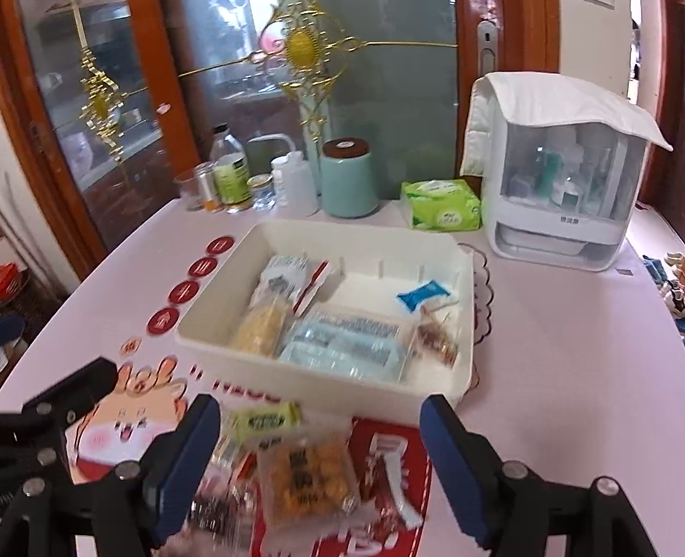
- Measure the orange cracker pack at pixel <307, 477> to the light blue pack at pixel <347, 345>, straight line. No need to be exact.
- 16 cm
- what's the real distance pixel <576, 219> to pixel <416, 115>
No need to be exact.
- 36 cm
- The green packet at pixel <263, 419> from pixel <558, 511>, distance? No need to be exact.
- 32 cm
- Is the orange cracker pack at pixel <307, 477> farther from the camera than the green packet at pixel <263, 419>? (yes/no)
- no
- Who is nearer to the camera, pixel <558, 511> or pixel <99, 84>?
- pixel <558, 511>
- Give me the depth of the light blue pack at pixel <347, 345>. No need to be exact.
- 39 cm
